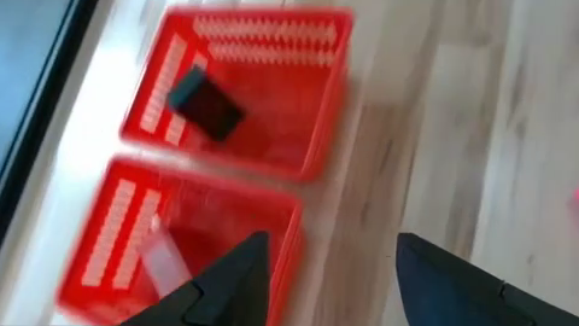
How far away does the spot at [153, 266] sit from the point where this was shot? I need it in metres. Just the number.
0.251
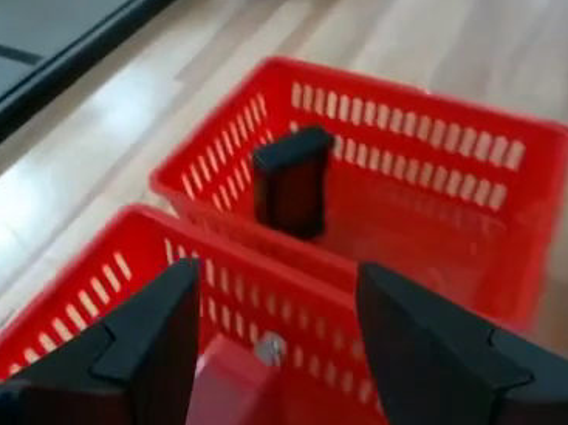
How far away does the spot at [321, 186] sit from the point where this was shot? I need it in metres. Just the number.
0.241
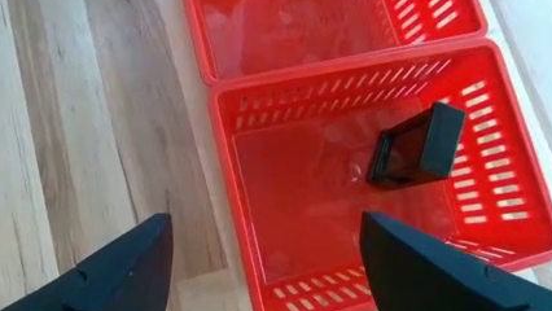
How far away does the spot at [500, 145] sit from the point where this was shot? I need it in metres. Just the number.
0.232
